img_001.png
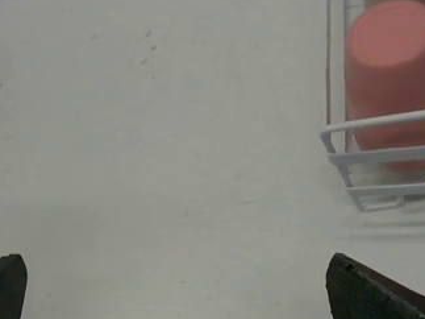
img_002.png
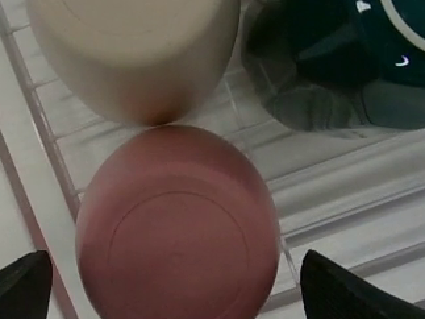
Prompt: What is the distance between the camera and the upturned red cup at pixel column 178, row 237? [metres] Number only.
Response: 0.133

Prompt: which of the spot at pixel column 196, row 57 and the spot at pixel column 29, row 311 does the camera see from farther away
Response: spot at pixel column 196, row 57

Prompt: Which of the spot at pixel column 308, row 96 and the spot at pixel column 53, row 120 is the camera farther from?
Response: spot at pixel column 53, row 120

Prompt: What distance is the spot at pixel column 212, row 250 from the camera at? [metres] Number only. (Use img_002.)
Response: 0.134

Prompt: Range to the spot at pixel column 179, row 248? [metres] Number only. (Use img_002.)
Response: 0.133

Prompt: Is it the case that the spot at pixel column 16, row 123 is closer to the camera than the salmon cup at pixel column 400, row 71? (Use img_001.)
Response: No.

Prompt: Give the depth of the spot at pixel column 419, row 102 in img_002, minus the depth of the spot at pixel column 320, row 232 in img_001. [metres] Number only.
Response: -0.298

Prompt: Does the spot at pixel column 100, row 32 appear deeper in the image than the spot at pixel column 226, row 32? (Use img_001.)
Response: Yes.

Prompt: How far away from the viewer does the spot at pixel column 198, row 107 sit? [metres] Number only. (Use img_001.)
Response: 0.559

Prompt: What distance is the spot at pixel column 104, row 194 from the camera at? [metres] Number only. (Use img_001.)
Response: 0.556

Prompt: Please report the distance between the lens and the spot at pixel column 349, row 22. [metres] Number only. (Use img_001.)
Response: 0.529

